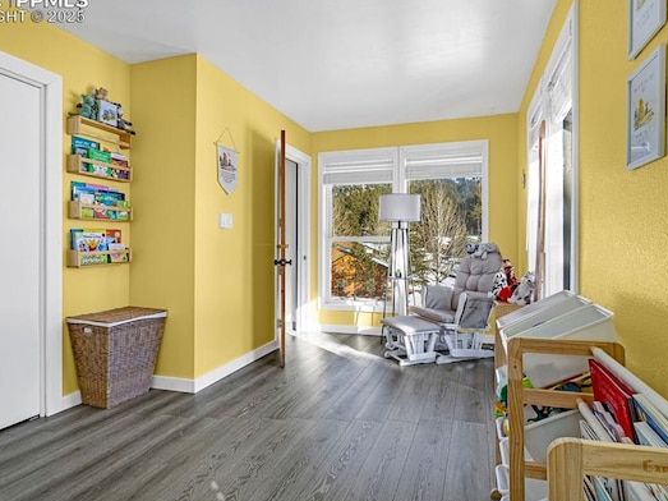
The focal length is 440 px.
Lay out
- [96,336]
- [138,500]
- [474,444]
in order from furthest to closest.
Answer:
1. [96,336]
2. [474,444]
3. [138,500]

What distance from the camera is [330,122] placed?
518 centimetres

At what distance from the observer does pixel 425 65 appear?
3.53m

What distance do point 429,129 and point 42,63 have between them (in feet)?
12.3

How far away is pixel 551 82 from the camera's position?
2.83 metres

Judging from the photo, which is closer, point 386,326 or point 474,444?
point 474,444

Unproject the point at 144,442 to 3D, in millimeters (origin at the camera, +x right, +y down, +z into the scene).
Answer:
(-1051, 1069, 2443)

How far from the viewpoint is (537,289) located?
2928 mm

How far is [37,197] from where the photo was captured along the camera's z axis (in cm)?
282

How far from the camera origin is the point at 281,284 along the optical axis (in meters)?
4.04

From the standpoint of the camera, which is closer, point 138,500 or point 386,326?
point 138,500

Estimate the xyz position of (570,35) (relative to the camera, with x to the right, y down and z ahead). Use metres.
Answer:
(1.19, -1.09, 2.20)

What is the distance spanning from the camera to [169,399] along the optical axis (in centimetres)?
315

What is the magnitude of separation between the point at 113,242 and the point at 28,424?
1.31 m

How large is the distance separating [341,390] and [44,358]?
79.7 inches

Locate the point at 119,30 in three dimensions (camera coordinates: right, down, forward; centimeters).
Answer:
(-144, -148, 296)

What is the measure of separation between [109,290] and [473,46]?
10.7ft

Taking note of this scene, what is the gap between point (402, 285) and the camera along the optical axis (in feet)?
17.1

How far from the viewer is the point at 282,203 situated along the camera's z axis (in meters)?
4.02

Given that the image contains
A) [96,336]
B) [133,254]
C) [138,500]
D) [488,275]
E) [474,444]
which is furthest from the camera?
[488,275]

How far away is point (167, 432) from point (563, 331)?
7.29 feet

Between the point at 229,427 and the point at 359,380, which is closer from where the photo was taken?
the point at 229,427

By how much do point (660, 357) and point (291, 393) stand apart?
8.36ft
